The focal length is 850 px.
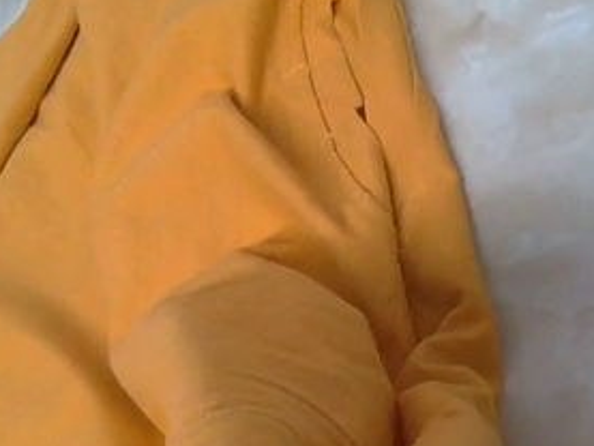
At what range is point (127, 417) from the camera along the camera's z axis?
1.012ft

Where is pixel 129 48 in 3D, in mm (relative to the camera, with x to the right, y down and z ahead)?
(-71, -74, 385)

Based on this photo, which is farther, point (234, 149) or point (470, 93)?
point (234, 149)

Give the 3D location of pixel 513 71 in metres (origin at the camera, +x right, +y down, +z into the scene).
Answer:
(0.071, -0.049, 0.281)

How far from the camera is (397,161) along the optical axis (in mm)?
285

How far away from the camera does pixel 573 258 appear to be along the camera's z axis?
0.242 meters

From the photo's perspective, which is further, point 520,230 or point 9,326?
point 9,326

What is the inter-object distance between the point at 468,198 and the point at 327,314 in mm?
64

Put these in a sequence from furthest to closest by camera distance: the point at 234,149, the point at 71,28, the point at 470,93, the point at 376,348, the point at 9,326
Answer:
the point at 71,28
the point at 9,326
the point at 234,149
the point at 470,93
the point at 376,348

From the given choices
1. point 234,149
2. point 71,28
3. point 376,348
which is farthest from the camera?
point 71,28

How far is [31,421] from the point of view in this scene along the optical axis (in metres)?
0.334

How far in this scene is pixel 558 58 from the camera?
0.894 ft

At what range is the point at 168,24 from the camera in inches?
14.01

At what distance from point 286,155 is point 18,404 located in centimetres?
15.0

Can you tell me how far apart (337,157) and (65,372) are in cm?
13.7

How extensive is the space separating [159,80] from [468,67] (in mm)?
127

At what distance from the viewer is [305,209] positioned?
0.285 meters

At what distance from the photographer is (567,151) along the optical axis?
25.7 cm

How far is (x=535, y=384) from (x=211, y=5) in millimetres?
197

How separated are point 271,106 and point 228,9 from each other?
43 mm

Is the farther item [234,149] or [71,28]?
[71,28]

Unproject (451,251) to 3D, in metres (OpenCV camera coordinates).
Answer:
(0.048, 0.009, 0.259)

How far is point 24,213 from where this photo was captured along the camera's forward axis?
394mm
